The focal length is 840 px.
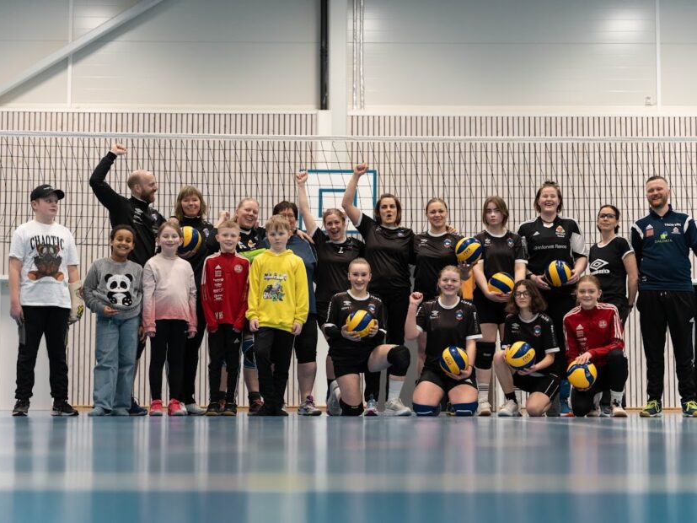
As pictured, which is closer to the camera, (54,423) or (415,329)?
(54,423)

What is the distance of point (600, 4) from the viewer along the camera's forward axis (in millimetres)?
14493

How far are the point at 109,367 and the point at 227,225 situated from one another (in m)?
1.43

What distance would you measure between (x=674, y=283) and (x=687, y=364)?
67 cm

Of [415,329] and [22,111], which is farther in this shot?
[22,111]

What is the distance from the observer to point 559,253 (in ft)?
23.9

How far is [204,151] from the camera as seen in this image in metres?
13.8

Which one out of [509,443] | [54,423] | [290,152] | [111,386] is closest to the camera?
[509,443]

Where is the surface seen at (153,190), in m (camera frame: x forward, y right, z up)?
(7.24, -1.67, 0.61)

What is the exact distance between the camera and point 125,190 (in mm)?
14150

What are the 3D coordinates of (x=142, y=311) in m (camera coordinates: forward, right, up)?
(6.70, -1.64, -0.40)

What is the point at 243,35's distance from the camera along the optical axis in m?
14.4

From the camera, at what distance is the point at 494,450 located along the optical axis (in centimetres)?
307

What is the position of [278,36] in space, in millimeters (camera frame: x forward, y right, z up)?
(14371, -1195, 3839)

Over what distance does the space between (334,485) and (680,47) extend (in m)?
14.3

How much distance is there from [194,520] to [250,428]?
321cm

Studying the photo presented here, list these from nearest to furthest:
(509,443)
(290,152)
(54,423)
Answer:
(509,443)
(54,423)
(290,152)

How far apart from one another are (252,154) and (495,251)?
694 centimetres

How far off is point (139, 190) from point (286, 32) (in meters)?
8.02

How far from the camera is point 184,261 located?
6801 millimetres

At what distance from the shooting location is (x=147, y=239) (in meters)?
7.19

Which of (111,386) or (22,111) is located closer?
(111,386)

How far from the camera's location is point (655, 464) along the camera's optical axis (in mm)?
2598
